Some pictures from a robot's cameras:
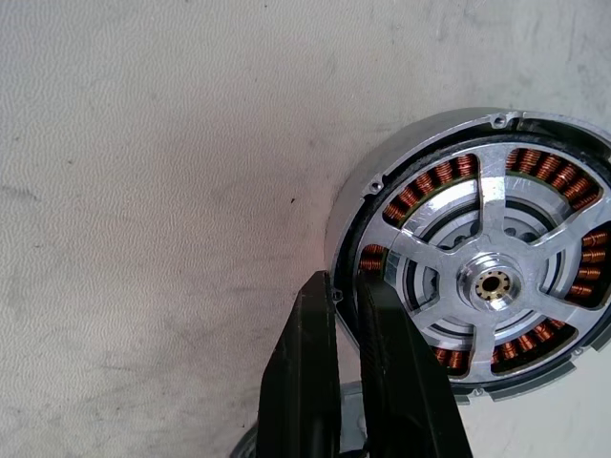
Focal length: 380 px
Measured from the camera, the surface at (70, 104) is 99 mm away.
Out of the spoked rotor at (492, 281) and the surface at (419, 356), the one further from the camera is the spoked rotor at (492, 281).
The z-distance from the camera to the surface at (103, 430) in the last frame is 128 mm.
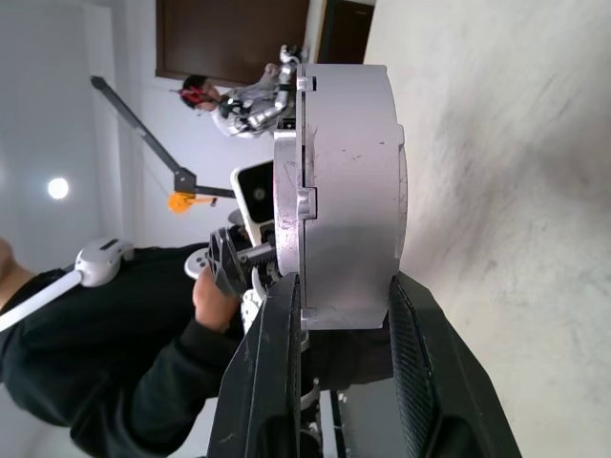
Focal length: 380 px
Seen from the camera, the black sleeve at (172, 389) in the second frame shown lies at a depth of 515 mm.
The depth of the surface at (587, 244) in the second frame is 172 mm.
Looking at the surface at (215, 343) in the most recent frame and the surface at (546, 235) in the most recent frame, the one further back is the surface at (215, 343) in the most recent frame.
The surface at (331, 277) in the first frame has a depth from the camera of 99 mm.
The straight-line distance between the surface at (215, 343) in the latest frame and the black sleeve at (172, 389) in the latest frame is 86 mm.
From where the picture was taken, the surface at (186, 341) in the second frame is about 520 mm away.
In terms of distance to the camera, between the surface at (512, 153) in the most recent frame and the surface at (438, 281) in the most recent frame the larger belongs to the surface at (438, 281) in the most recent frame.
